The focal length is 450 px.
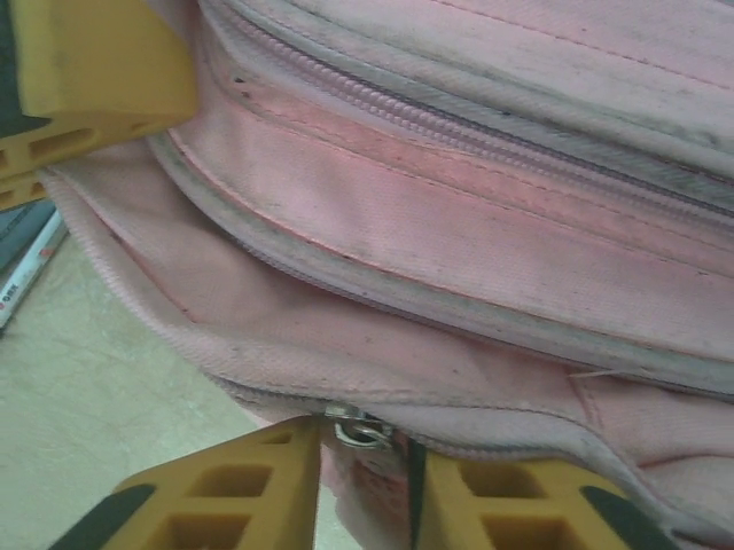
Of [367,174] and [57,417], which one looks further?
[57,417]

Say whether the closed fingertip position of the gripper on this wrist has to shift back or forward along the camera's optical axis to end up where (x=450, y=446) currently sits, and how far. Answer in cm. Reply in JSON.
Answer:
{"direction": "back", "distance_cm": 2.1}

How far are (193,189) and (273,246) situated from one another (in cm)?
2.1

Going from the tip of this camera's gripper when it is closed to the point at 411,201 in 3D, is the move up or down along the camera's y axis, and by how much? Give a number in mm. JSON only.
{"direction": "up", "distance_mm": 48}

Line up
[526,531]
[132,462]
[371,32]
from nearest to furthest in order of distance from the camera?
[526,531] → [371,32] → [132,462]

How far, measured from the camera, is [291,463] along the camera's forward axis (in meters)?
0.070

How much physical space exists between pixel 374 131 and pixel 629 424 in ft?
0.248

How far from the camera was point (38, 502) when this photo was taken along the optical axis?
0.730ft

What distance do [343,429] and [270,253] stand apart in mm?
35

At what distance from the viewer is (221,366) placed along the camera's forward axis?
0.071m

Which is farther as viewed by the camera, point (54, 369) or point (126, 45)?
point (54, 369)

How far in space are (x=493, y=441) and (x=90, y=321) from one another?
243 mm

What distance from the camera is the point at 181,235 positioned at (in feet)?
0.274

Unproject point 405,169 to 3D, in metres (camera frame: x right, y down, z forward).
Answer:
(0.008, -0.020, 0.090)

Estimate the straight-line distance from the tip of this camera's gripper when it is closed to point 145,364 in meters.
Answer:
0.178

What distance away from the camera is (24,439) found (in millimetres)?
234

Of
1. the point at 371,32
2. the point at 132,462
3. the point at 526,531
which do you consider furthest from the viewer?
the point at 132,462

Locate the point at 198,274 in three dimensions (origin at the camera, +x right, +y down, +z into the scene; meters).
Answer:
(-0.030, 0.000, 0.083)

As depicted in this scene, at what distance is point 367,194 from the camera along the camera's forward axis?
8.8cm

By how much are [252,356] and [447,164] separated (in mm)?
52

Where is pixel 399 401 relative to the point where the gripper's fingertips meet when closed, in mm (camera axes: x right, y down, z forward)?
(5, -14, -25)

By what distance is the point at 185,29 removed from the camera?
0.091 metres

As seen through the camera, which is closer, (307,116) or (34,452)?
(307,116)

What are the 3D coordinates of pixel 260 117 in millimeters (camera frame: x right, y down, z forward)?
(-21, -32, 93)

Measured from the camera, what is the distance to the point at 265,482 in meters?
0.071

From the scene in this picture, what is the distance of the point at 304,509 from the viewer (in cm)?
7.1

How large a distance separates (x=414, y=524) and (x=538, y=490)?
29 mm
